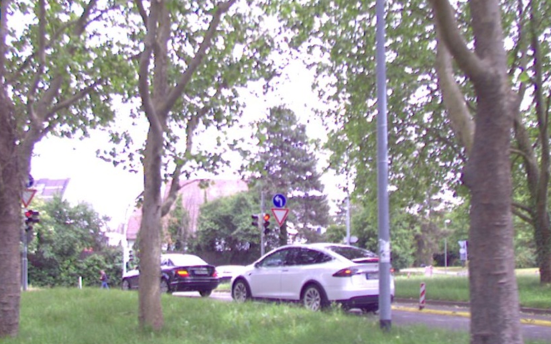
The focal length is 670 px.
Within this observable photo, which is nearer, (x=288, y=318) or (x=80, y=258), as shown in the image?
(x=288, y=318)

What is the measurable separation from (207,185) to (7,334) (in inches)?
192

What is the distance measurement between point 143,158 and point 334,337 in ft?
18.4

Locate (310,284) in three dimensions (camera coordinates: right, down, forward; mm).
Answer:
(809, 2512, 15233)

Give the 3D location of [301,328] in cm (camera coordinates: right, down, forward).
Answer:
(41, 247, 1063)

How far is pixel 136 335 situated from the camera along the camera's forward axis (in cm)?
1063

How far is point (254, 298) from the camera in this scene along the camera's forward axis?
1391 centimetres

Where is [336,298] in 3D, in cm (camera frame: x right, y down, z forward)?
(136, 272, 1468)

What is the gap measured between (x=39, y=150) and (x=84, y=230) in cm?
4007

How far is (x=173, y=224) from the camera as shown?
5314cm

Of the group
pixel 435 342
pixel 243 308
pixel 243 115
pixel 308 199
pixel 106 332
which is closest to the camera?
pixel 435 342

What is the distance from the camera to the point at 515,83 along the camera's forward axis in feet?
21.1

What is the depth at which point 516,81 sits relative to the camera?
6.47 m

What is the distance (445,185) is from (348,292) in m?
13.7

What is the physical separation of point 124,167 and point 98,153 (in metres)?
0.69

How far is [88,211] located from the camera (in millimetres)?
48687

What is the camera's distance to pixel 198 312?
1261cm

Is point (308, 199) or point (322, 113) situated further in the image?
point (308, 199)

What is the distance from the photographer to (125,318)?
12775 mm

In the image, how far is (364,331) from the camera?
33.2 ft

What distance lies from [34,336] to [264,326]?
3637 millimetres

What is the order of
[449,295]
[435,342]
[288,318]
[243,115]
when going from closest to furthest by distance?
[435,342]
[288,318]
[243,115]
[449,295]

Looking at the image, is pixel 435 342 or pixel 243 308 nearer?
pixel 435 342
